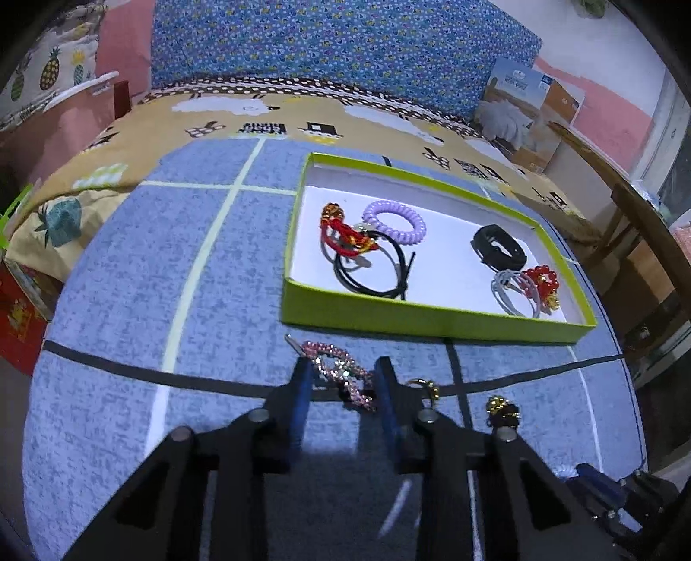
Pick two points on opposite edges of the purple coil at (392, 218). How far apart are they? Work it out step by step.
Real span: about 5.1 cm
Edges: (369, 204), (423, 237)
Span in the image = sqrt((423 - 369)^2 + (237 - 204)^2) = 63 px
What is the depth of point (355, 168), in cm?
21.4
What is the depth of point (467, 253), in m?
0.213
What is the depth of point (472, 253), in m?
0.216
